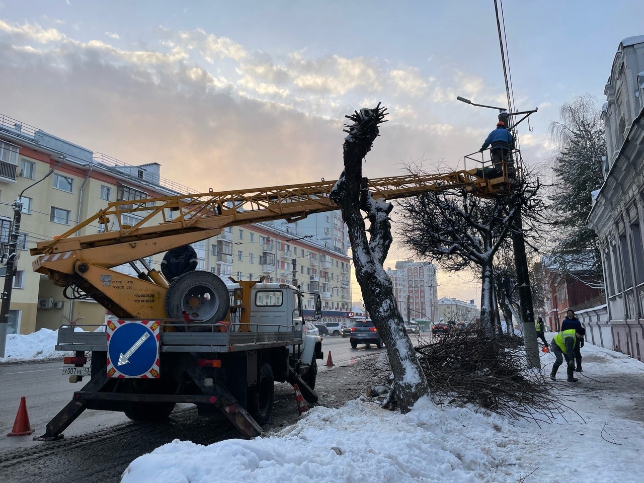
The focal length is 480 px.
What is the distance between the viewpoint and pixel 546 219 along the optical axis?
1856 centimetres

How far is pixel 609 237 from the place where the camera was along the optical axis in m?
20.7

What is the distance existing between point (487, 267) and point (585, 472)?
39.3ft

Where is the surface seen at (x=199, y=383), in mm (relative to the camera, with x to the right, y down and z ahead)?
(-1625, 1878, 6363)

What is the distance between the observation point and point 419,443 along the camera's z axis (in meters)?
5.46

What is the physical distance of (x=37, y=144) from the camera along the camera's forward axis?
32.1 metres

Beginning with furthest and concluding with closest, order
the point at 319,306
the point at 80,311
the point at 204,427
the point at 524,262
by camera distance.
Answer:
the point at 80,311 > the point at 524,262 > the point at 319,306 > the point at 204,427

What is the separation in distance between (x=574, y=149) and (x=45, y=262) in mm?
28257

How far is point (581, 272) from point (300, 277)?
126ft

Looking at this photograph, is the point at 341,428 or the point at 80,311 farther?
the point at 80,311

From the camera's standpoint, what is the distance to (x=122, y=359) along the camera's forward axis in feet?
21.4

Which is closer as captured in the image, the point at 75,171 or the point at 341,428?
the point at 341,428

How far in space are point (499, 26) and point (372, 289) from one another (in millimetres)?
7685

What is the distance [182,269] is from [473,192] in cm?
740

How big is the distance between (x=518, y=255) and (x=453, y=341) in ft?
15.8

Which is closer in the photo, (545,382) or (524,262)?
(545,382)

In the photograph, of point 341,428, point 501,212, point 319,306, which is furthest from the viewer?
point 501,212

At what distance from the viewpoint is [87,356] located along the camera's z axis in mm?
7168

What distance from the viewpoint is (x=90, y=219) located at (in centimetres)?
900

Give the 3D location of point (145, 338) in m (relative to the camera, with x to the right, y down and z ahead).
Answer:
(-2.38, 1.31, 6.47)

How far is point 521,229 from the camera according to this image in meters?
14.2

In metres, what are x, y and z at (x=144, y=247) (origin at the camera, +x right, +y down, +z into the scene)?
(-3.31, 0.11, 8.92)

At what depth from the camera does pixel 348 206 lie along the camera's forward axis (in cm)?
839
